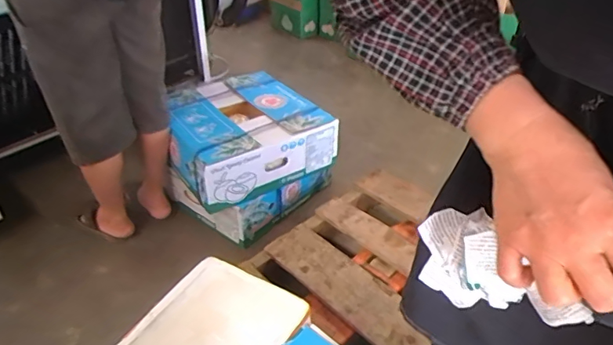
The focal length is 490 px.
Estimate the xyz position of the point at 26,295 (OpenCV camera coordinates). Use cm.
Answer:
(-68.5, 30.2, 118.8)

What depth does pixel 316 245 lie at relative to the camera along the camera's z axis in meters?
1.279

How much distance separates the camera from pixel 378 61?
1.202ft

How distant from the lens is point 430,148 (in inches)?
74.63

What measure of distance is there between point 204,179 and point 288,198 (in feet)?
1.199

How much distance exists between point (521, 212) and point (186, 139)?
1.072m

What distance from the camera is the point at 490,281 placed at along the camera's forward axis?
43.7cm

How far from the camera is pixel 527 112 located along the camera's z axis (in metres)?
0.324

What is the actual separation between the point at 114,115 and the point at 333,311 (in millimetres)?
699

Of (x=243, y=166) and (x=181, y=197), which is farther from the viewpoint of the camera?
(x=181, y=197)

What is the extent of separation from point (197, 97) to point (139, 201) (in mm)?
363

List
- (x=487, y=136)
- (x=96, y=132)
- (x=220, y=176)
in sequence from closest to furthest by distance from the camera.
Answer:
1. (x=487, y=136)
2. (x=96, y=132)
3. (x=220, y=176)

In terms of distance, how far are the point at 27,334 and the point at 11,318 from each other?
0.238ft

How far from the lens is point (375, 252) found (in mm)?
1295

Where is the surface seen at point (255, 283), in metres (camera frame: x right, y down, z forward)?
(-0.112, 0.246, 1.076)

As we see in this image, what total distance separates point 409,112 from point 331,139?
2.343 ft

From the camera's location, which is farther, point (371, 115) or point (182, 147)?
point (371, 115)

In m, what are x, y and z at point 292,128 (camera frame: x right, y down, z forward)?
(-0.038, -0.124, 1.356)

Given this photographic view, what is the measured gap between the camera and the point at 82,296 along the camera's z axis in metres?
1.304

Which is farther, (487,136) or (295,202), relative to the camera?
(295,202)

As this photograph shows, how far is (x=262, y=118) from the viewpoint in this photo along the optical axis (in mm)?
1393

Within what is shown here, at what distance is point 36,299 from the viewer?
3.950 ft

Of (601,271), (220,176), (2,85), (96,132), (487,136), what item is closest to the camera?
(601,271)
